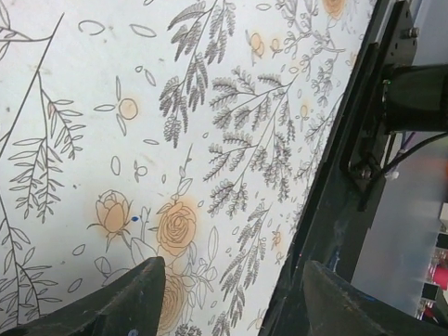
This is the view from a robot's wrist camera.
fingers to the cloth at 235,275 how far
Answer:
around 90 mm
